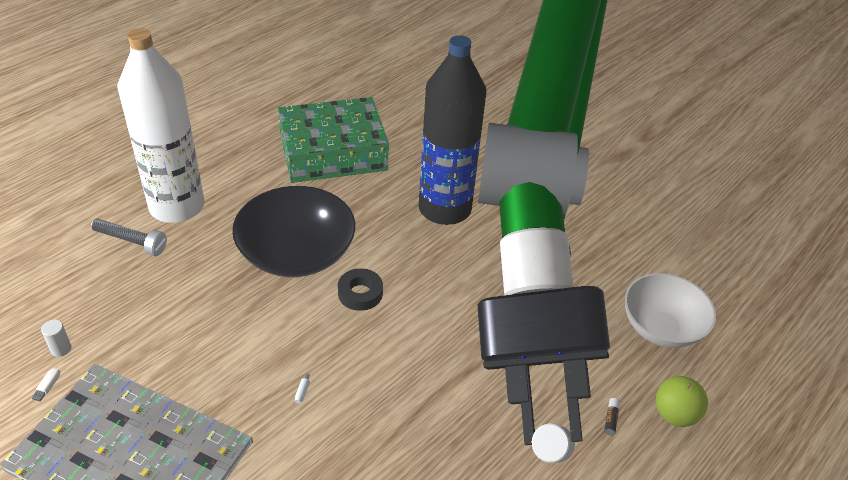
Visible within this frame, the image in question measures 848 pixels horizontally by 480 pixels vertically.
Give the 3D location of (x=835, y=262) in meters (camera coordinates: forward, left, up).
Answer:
(1.322, -0.653, -0.036)

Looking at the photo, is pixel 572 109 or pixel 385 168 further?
pixel 385 168

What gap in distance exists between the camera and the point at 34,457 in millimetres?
1002

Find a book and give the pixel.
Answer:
(125, 437)

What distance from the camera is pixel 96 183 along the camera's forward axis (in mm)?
1365

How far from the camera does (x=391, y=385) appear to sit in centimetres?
111.6

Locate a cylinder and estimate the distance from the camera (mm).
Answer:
(552, 443), 731 mm

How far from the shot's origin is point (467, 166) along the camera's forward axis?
4.138 feet

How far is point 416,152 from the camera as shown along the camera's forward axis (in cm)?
146.2

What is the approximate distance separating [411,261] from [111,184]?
516mm

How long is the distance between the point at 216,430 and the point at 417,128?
69.0 cm

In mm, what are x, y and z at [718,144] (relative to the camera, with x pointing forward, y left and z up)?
(1522, -538, 174)

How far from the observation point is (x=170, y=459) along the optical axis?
1.01m

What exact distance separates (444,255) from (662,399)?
395mm

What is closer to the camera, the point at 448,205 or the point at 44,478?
the point at 44,478

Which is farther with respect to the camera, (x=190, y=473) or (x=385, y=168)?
(x=385, y=168)

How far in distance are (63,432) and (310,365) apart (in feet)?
1.04

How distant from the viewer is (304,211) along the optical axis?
131.4 cm

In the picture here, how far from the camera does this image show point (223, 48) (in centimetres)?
166.1
